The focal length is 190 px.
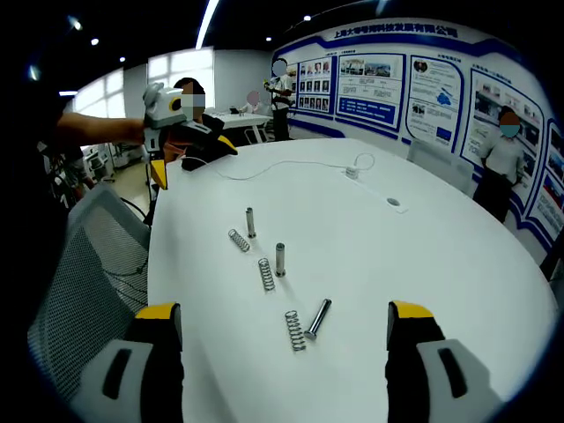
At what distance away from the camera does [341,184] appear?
526 mm

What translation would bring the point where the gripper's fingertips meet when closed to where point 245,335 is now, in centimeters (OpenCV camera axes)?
(-5.2, 8.0, 6.4)

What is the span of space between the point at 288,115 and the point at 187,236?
14.127 ft

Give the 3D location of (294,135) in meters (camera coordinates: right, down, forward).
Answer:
(0.216, -1.877, 3.931)

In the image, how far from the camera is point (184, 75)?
9.594 ft

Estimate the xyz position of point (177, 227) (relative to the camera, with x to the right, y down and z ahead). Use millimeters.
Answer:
(-229, 21, 349)

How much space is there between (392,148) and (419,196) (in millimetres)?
1924

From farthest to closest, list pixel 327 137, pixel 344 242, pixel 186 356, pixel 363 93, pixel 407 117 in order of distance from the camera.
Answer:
pixel 327 137 > pixel 363 93 > pixel 407 117 > pixel 344 242 > pixel 186 356

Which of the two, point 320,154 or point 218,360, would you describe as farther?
point 320,154

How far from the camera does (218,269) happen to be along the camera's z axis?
0.893 ft

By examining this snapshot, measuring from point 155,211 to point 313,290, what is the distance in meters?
0.421

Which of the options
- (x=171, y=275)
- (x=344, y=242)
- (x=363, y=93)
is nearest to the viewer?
(x=171, y=275)

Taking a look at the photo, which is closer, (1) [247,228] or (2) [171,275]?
(2) [171,275]

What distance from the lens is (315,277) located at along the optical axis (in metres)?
0.267

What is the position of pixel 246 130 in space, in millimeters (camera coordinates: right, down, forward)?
(-527, -1180, 2289)

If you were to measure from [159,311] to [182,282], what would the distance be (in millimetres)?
191

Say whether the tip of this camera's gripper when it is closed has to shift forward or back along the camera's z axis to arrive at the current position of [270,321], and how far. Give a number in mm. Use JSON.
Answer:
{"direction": "forward", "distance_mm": 83}

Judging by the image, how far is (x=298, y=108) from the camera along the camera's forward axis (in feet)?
11.419

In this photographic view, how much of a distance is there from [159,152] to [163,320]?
0.278 meters

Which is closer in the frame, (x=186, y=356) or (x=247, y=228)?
(x=186, y=356)

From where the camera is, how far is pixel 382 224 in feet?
1.238

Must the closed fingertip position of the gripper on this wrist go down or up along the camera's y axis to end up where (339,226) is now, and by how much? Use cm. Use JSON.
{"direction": "up", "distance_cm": 4.4}

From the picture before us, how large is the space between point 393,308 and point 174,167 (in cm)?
81.5

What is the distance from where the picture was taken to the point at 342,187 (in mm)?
514

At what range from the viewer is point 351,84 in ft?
6.920

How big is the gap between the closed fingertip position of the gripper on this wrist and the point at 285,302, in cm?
11.8

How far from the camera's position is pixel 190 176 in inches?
22.40
